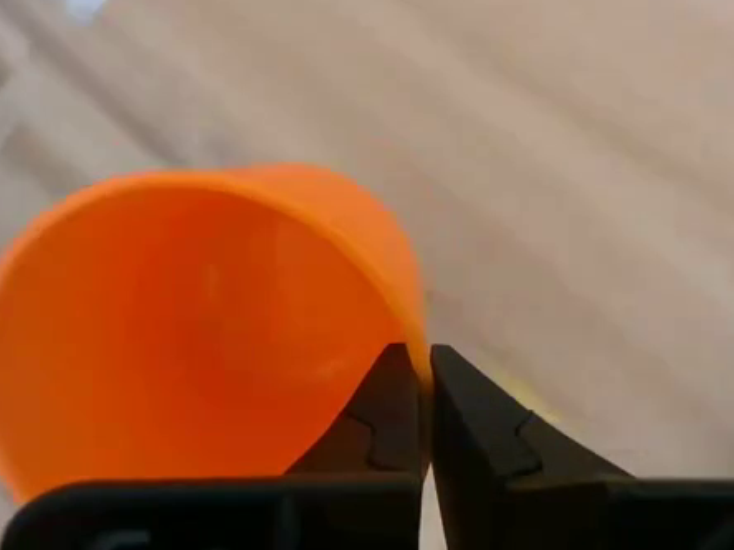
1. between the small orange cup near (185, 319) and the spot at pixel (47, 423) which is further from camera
That's the small orange cup near (185, 319).
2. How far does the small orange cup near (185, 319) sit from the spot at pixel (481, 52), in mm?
That's roughly 210 mm.
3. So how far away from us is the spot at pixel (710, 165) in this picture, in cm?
Looks like 25.5 cm.
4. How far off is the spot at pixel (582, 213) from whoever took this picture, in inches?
Roughly 10.7 in.
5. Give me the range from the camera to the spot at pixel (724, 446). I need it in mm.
Around 267 mm.
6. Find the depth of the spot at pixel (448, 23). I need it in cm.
It's 28.6 cm away.
